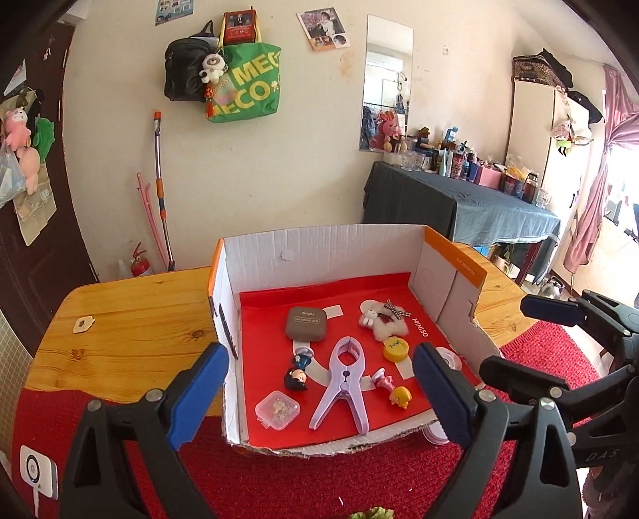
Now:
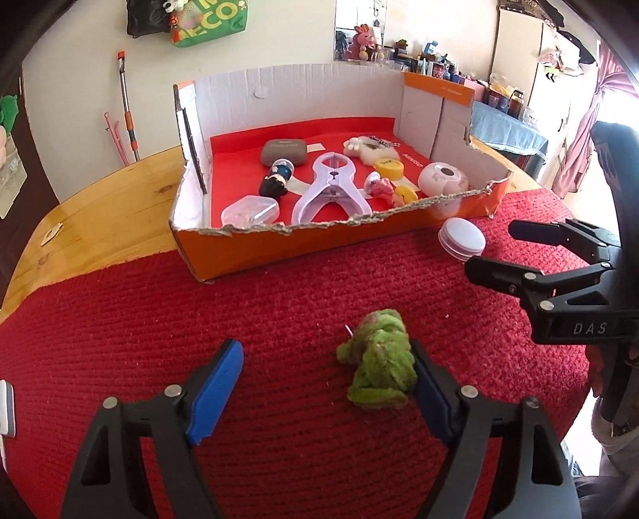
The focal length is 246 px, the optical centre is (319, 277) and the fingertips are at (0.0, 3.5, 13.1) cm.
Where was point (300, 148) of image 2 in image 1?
[320, 325]
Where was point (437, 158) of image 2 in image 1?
[443, 327]
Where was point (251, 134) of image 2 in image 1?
[277, 293]
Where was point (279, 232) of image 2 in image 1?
[301, 457]
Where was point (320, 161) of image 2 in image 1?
[336, 352]
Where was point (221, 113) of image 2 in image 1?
[249, 272]
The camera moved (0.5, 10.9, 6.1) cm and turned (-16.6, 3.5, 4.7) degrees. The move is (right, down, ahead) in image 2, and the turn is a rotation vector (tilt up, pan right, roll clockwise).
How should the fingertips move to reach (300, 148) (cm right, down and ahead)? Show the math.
Same point in image 1: (320, 325)
Lens distortion: too large to triangulate
Depth by eye ≈ 23.0 cm
Right of the camera ≈ -2.0 cm
Down from the camera ≈ -13.4 cm
From the fingertips = (right, down, depth) − fingertips = (-2.0, -13.4, 23.0) − (0.0, 3.5, 13.1) = (-2.0, -16.9, 9.9) cm
If I closed now, would that point be between the fingertips? no
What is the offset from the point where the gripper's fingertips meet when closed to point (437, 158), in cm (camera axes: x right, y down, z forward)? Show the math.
Same point in image 1: (443, 327)
Lens distortion: too large to triangulate
Depth by eye ≈ 25.5 cm
Right of the camera ≈ 14.8 cm
Down from the camera ≈ -14.9 cm
From the fingertips = (right, down, depth) − fingertips = (14.8, -14.9, 25.5) − (0.0, 3.5, 13.1) = (14.8, -18.4, 12.4) cm
If I closed now, would that point be between the fingertips? no
